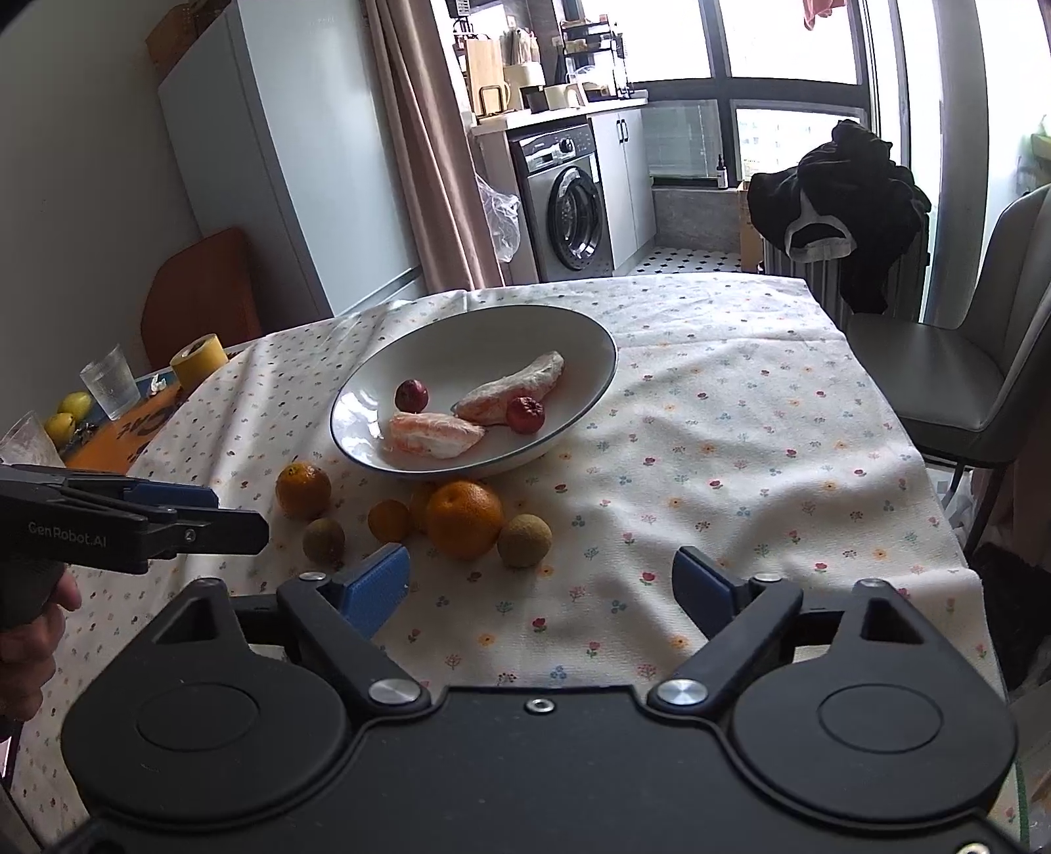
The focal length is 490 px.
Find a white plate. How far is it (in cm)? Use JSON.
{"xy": [454, 354], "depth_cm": 41.1}
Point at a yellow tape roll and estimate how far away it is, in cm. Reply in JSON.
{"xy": [198, 360], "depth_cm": 53.1}
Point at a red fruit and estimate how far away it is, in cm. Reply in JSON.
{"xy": [523, 410], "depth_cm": 31.3}
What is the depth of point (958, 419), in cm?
63.6
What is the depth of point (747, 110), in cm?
207.7
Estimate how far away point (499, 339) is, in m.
0.409
